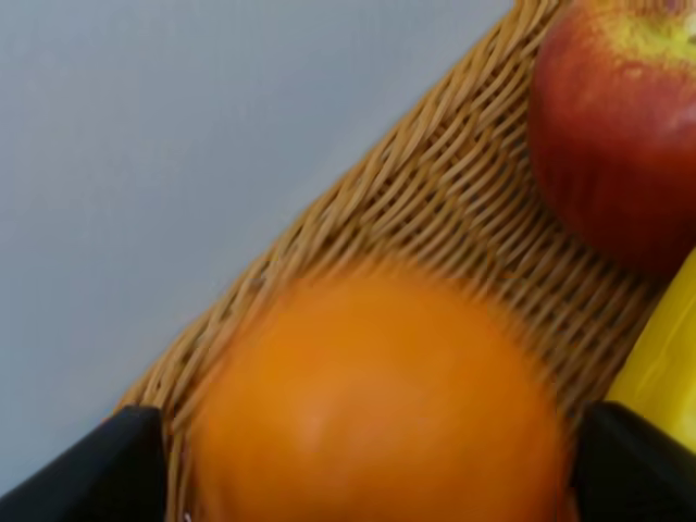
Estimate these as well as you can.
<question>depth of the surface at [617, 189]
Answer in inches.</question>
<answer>6.2 in.</answer>
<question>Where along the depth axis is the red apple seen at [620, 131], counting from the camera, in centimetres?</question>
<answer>It's 14.9 cm away.</answer>
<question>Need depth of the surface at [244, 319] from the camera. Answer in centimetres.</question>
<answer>Its depth is about 17.6 cm.</answer>
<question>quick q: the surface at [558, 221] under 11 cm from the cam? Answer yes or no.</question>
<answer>no</answer>
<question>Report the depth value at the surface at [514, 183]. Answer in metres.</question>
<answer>Somewhere near 0.202 m.</answer>
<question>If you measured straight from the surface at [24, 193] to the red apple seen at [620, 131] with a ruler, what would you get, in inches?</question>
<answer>roughly 5.6 in</answer>
